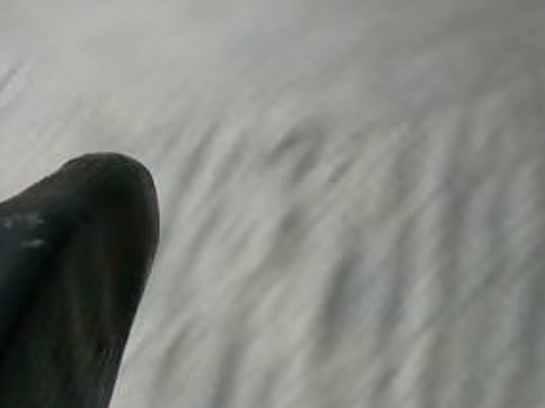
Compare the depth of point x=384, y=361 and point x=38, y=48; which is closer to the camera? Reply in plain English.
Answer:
Between point x=384, y=361 and point x=38, y=48, the one more in the foreground is point x=384, y=361.
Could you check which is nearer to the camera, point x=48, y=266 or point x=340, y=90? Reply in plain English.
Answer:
Of the two, point x=48, y=266 and point x=340, y=90, the one nearest the camera is point x=48, y=266.
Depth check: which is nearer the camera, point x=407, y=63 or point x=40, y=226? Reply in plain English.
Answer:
When point x=407, y=63 and point x=40, y=226 are compared by distance to the camera, the closer is point x=40, y=226.
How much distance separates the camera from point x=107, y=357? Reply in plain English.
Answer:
The range from the camera to point x=107, y=357 is 9.1 centimetres.
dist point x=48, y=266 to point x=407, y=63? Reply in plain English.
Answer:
distance from point x=48, y=266 to point x=407, y=63 is roughly 71.1 centimetres
